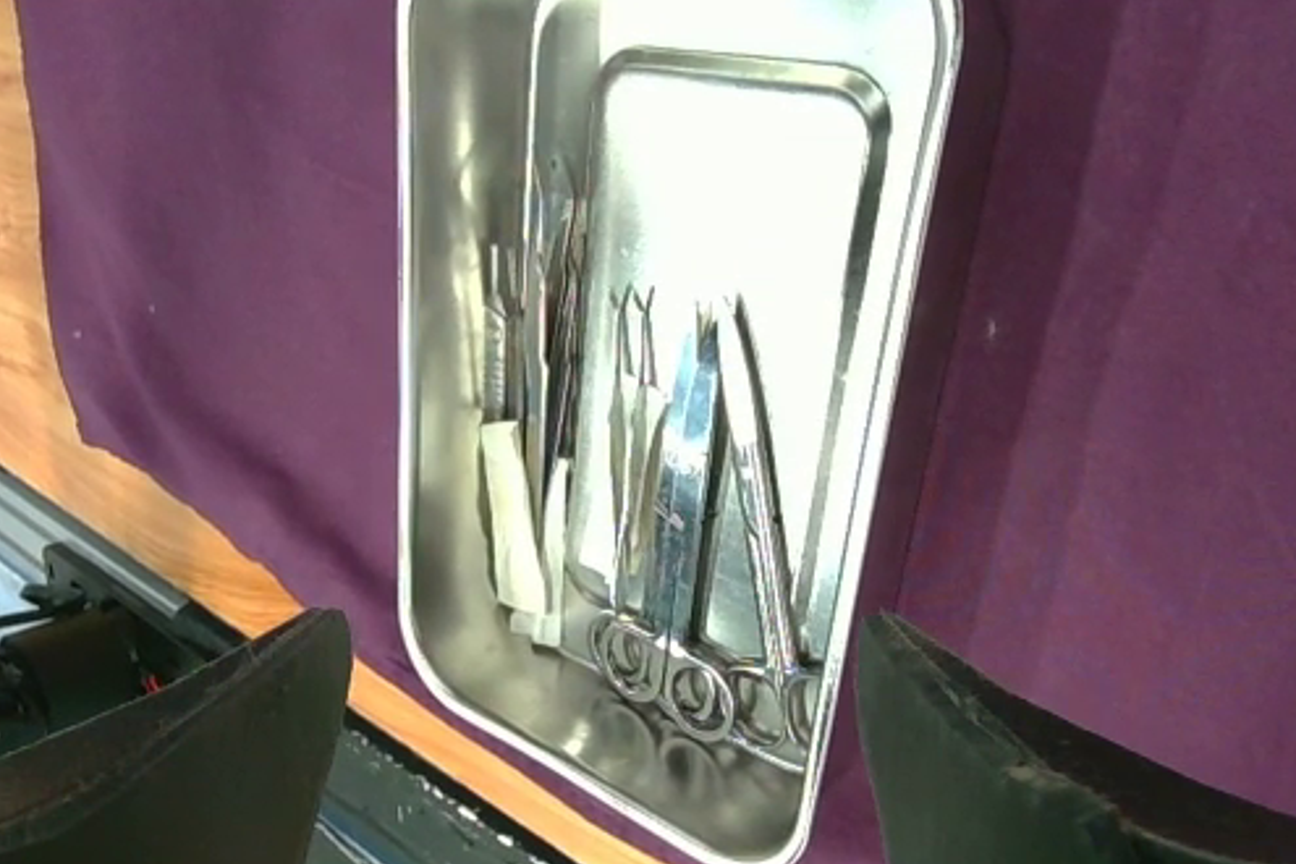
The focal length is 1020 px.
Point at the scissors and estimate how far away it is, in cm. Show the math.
Position in the image: (792, 682)
Edges: (740, 299), (782, 742)
Span in pixels = sqrt((782 - 740)**2 + (742 - 299)**2) = 445 px
Actual span ~ 13.3 cm
Distance from the camera = focal length * actual span / span in pixels = 1020 * 13.3 / 445 = 30.5 cm
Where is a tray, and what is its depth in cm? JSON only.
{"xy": [729, 53], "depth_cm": 26.3}
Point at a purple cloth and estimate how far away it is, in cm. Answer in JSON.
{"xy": [1205, 511], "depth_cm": 22.1}
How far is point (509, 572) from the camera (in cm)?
36.2
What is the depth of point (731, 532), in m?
0.30
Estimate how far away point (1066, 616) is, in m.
0.25
